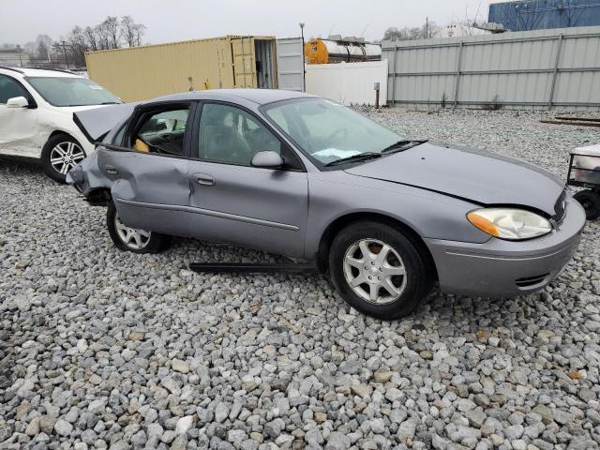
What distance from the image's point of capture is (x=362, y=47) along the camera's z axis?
2755cm

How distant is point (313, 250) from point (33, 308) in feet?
7.42

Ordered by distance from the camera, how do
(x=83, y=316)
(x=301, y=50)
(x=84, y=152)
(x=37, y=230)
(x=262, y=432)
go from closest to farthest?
(x=262, y=432), (x=83, y=316), (x=37, y=230), (x=84, y=152), (x=301, y=50)

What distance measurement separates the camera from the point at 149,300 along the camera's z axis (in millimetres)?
3676

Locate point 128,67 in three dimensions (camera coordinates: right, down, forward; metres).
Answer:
(-6.97, -6.40, 18.75)

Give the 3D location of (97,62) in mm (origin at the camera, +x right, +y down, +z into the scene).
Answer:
(-8744, -7007, 19828)

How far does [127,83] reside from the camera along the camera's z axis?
62.6ft

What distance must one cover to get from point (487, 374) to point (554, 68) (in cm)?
1540

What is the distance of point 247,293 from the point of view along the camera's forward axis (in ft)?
12.1

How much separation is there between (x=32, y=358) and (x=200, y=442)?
1.43 m

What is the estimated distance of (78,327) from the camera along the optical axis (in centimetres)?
331

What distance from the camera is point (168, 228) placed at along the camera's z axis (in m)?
4.00

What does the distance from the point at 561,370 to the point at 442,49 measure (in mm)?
16511

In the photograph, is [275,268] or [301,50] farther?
[301,50]

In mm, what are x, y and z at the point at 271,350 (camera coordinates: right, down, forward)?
(-185, 811, 2984)

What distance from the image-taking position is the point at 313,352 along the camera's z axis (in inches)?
116

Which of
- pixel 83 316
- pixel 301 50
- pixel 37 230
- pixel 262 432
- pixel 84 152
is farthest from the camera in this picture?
pixel 301 50

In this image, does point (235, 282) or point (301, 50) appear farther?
point (301, 50)

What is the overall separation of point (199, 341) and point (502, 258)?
1.99m

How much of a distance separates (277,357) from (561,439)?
1.57 m

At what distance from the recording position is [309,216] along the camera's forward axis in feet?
10.6

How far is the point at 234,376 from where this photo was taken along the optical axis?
2.74 metres

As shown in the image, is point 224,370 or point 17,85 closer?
point 224,370
